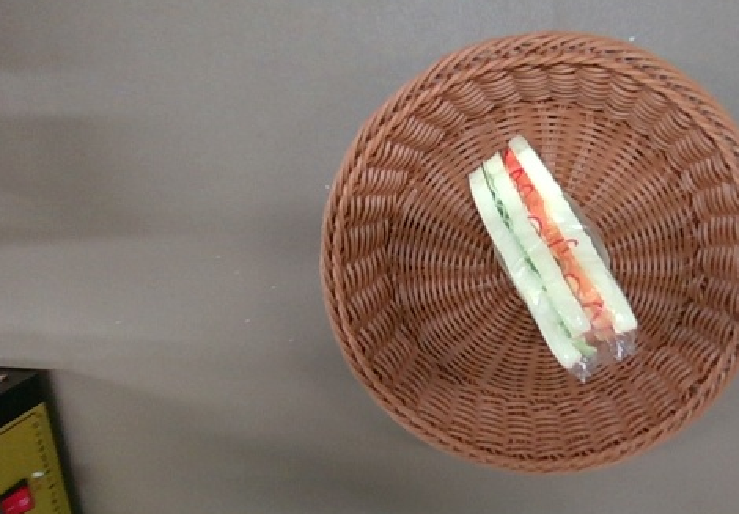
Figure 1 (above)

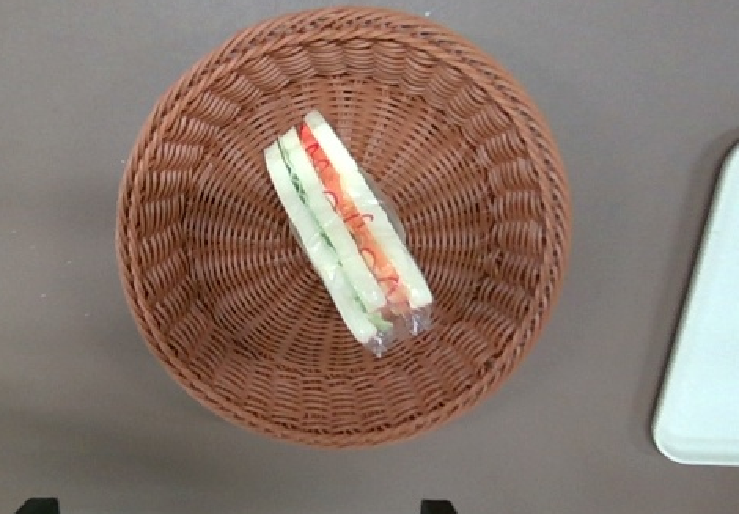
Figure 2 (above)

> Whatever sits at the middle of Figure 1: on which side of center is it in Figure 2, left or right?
left
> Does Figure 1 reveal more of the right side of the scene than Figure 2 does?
no
